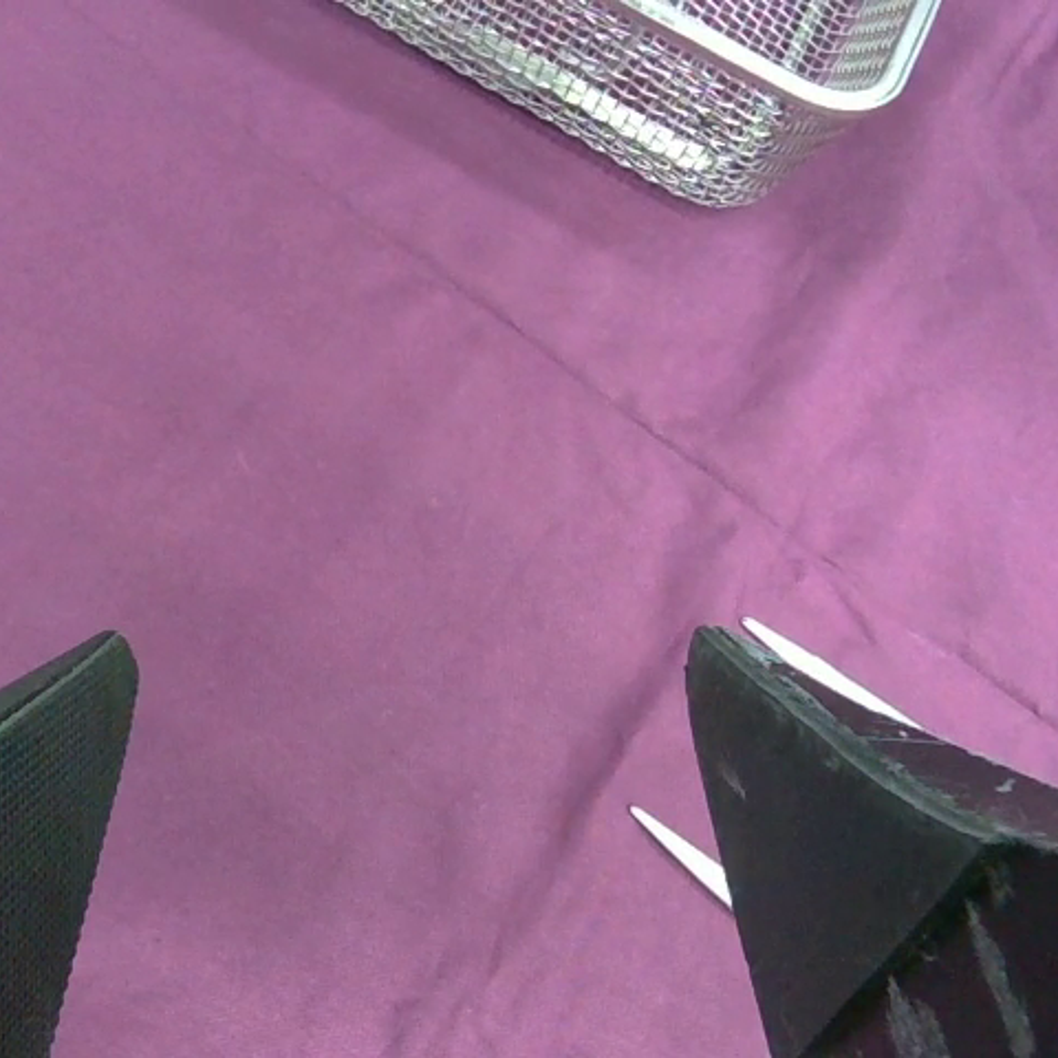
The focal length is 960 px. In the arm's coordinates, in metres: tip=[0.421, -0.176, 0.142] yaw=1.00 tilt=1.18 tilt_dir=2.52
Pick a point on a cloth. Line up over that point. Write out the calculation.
Cloth: at (177, 340)
Where the gripper would land: (356, 728)
Offset right in the picture ≈ -0.055 m
Offset up in the picture ≈ 0.112 m
Picture right, in the arm's axes = (cos(yaw), sin(yaw)) = (cos(1.00), sin(1.00)) = (0.540, 0.841)
Picture up, in the arm's axes = (-sin(yaw), cos(yaw)) = (-0.841, 0.540)
Move = offset right × picture right + offset up × picture up = -0.055 × (0.540, 0.841) + 0.112 × (-0.841, 0.540) = (-0.124, 0.014) m
New position = tip + move = (0.421, -0.176) + (-0.124, 0.014) = (0.297, -0.162) m
Length of the move = √((-0.124)² + 0.014²) = 0.125 m
Lined up to begin with (within 0.02 m)? 0.125 ≥ 0.02, so no
